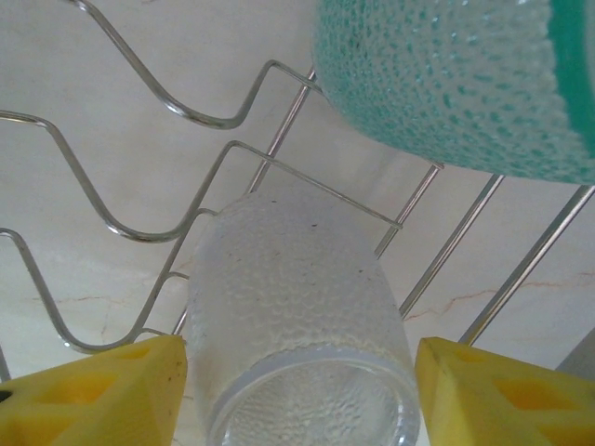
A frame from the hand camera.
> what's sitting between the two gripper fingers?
A clear, textured cup is between the gripper fingers.
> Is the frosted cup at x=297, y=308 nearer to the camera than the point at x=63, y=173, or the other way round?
the frosted cup at x=297, y=308
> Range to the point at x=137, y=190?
0.164 m
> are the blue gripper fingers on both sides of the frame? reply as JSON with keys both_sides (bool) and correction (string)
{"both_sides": true, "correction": "The gripper fingers are yellow, not blue."}
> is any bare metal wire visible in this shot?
Yes, there are bent and straight metal wires from a rack.
